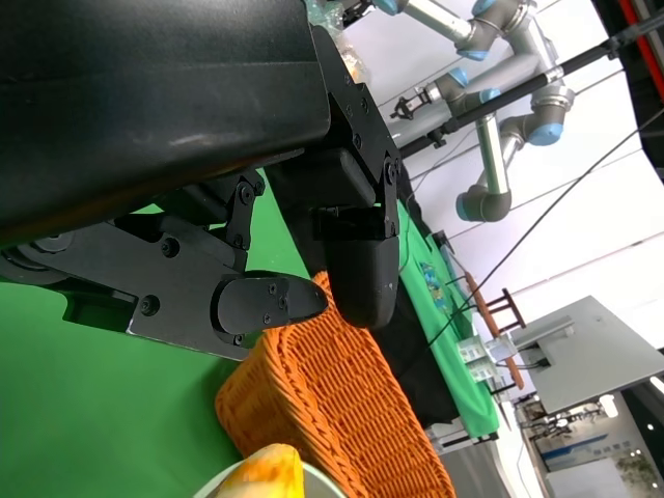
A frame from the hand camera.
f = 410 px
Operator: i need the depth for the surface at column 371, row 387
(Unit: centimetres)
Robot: 42.2 centimetres
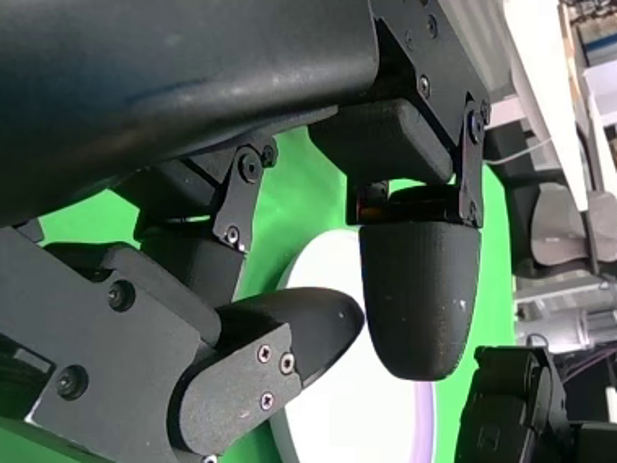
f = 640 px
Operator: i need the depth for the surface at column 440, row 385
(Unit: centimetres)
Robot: 55.1 centimetres
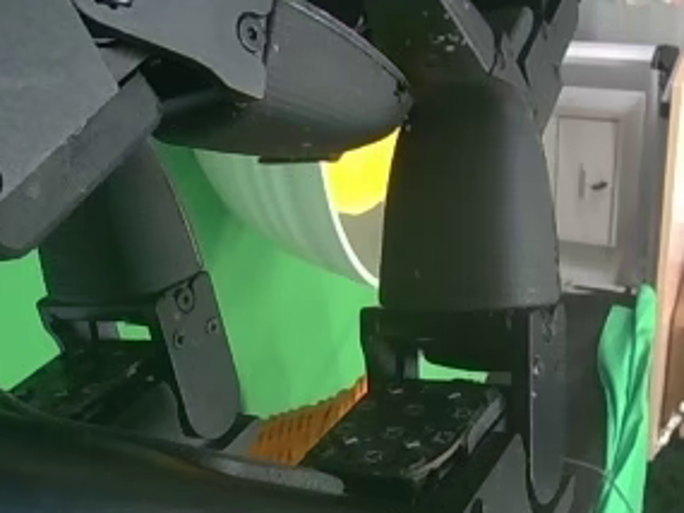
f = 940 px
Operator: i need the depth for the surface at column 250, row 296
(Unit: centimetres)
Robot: 49.4 centimetres
